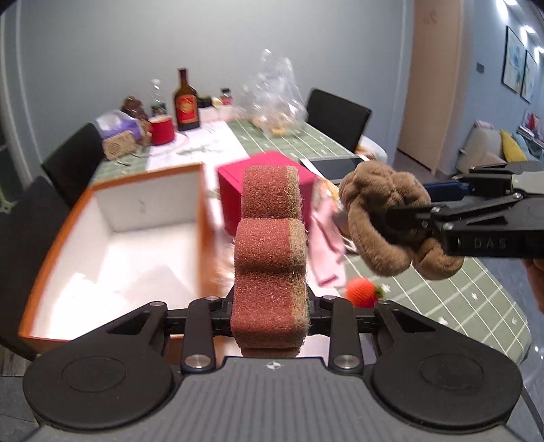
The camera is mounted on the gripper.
The spot at pixel column 235, row 21 is how far from the camera?
around 32.0 inches
For this image, is the spot at pixel column 232, row 217 less than 30 inches away from the camera? Return a boolean.
true
depth of the spot at pixel column 85, row 113 relative to the spot at pixel column 432, row 327, how much more
around 29.0 inches
what depth is the spot at pixel column 387, row 84 at
around 49.8 inches
What's the 3D distance the spot at pixel column 81, row 215 to the spot at pixel column 85, row 113?
around 34.2 inches
does the spot at pixel column 81, row 215 exceed 20 inches in distance from the camera
Return a boolean.
false
What's the straight distance from the spot at pixel column 432, row 327 over to the spot at pixel column 387, row 84?
around 64.4 inches
